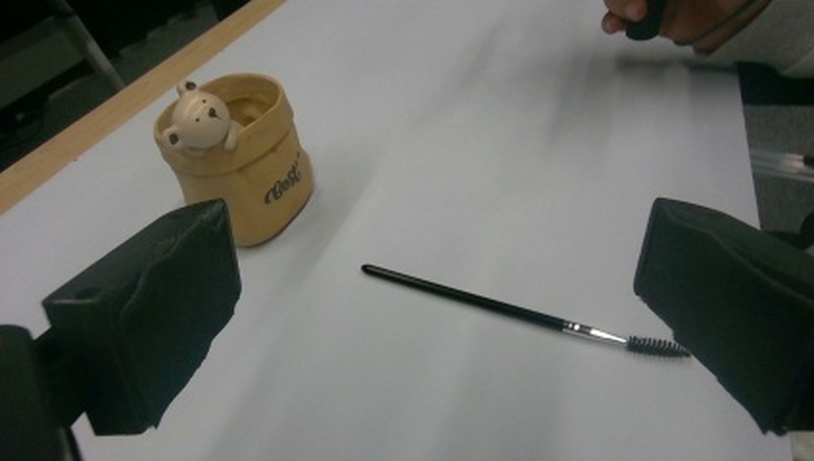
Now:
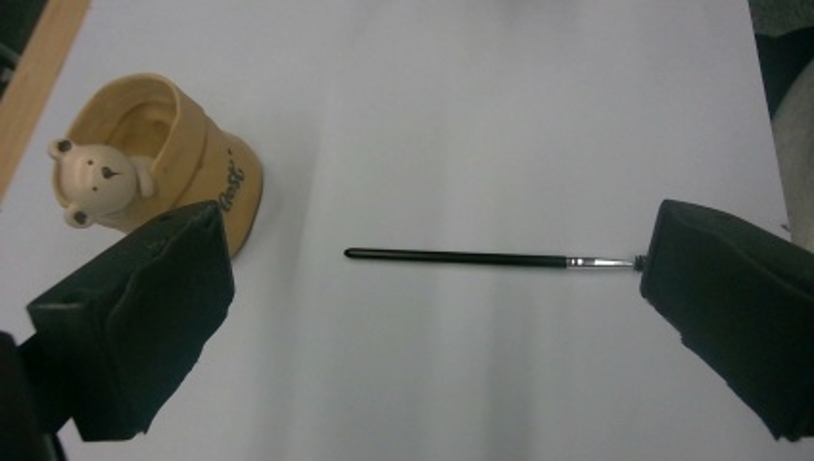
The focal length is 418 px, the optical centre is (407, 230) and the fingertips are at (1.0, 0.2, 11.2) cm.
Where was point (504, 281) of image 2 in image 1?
[504, 329]
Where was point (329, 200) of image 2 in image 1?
[362, 224]
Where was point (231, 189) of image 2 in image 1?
[287, 182]
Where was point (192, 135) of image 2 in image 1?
[278, 126]
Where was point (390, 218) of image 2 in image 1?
[412, 250]
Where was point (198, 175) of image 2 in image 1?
[269, 156]
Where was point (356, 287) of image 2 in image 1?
[363, 299]
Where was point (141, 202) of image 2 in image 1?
[220, 152]
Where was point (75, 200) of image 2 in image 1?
[177, 124]
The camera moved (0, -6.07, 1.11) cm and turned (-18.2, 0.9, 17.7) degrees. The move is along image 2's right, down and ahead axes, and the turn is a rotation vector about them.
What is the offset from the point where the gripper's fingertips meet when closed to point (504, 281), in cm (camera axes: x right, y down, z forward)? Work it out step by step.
In image 1: (504, 329)
Lens distortion: small
Without the rotation = (504, 329) rotated by (18.2, -0.9, -17.7) degrees = (501, 164)
Shift in y = 164 - 281 = -117 px
Pixels from centre = 164 - 230 = -66 px
Depth = (focal length × move down - pixels from centre × move ahead) / shift = (418 × (-6.07) - (-66) × 1.11) / (-117) = (-2537.26 - (-73.26)) / (-117) = -2464 / (-117) = 21.1 cm
Right of the camera = (x - centre x) × depth / focal length = (504 - 407) × 21.1 / 418 = 4.9 cm
Down from the camera = (y - centre y) × depth / focal length = (281 - 230) × 21.1 / 418 = 2.6 cm
From the fingertips = (right, down, depth) - fingertips = (4.9, 2.6, 21.1) - (1.0, 0.2, 11.2) = (3.9, 2.4, 9.9) cm
Is that point where the fingertips would close? no
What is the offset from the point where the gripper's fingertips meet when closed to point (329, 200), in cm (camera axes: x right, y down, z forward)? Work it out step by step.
In image 1: (362, 224)
Lens distortion: small
Without the rotation = (362, 224) rotated by (18.2, -0.9, -17.7) degrees = (332, 104)
Shift in y = 104 - 200 = -96 px
Pixels from centre = 104 - 230 = -126 px
Depth = (focal length × move down - pixels from centre × move ahead) / shift = (418 × (-6.07) - (-126) × 1.11) / (-96) = (-2537.26 - (-139.86)) / (-96) = -2397.4 / (-96) = 25.0 cm
Right of the camera = (x - centre x) × depth / focal length = (329 - 407) × 25.0 / 418 = -4.7 cm
Down from the camera = (y - centre y) × depth / focal length = (200 - 230) × 25.0 / 418 = -1.8 cm
From the fingertips = (right, down, depth) - fingertips = (-4.7, -1.8, 25.0) - (1.0, 0.2, 11.2) = (-5.7, -2.0, 13.8) cm
Is that point where the fingertips would close? no
